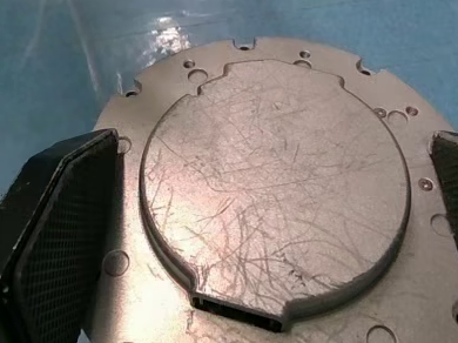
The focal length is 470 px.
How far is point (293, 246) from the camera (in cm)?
8.1
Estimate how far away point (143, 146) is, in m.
0.101
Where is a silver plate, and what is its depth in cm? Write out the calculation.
Pixel: (283, 208)
Edge pixels: (118, 211), (444, 211)
Span in pixels = 444 - 118 = 326 px
Real span ≈ 6.5 cm
Depth = focal length × real span / span in pixels = 470 × 6.5 / 326 = 9.4 cm
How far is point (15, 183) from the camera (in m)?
0.072
